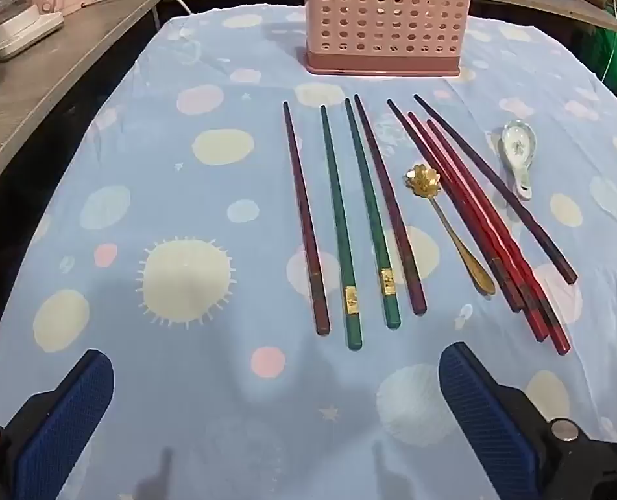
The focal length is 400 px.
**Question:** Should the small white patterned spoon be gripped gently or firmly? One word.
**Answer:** Gently

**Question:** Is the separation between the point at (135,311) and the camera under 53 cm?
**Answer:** yes

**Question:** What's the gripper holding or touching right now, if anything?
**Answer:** The gripper isn't holding anything; its jaws are open and empty.

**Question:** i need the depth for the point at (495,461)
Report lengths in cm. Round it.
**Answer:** around 8 cm

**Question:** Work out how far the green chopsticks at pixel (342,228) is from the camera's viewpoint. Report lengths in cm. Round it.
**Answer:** around 28 cm

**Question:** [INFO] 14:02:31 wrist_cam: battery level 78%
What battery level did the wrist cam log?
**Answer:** 78%

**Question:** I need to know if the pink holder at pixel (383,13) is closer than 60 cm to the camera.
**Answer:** yes

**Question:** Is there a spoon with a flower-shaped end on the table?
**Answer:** Yes, a gold one.

